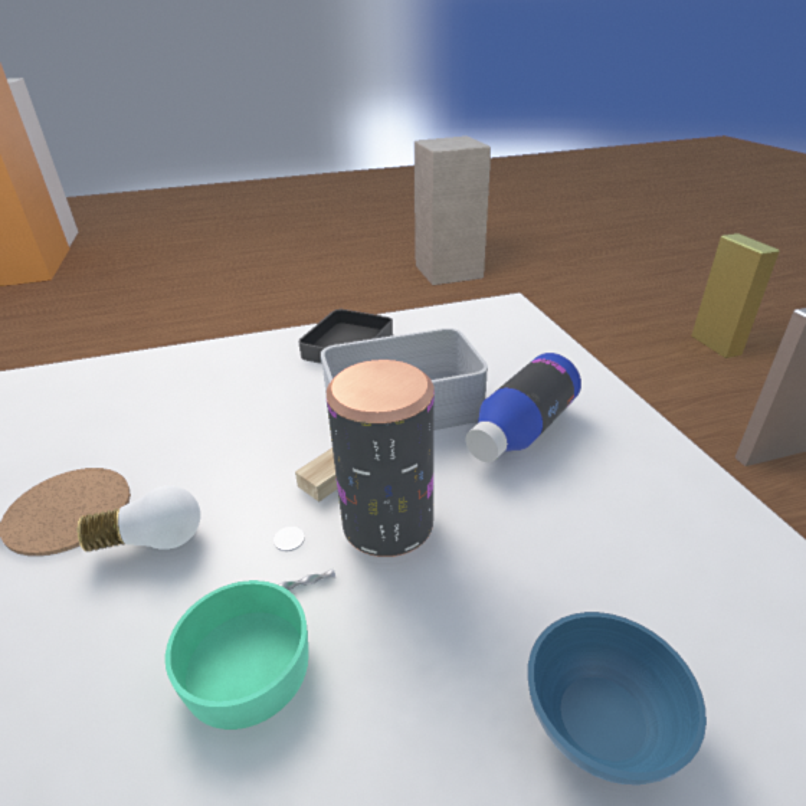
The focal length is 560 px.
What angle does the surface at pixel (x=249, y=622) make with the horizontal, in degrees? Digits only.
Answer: 0
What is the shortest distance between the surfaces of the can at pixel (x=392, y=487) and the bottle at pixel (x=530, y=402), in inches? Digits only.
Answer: 2
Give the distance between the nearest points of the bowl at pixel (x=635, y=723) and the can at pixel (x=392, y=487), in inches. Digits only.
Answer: 4
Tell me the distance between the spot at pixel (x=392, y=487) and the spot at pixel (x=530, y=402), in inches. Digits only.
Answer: 6
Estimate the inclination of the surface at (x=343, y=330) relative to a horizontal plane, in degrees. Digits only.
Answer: 2
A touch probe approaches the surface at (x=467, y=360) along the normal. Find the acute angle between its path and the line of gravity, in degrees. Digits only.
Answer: 90
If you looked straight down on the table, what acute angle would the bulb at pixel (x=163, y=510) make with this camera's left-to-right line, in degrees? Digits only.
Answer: 15
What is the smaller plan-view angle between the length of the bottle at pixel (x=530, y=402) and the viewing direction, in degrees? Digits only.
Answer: 40
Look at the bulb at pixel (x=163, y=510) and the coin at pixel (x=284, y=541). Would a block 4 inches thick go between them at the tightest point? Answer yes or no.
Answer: no
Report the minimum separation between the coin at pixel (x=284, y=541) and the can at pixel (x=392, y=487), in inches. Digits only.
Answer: 1
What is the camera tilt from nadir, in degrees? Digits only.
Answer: 55
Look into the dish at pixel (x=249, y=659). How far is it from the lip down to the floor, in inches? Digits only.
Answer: 1
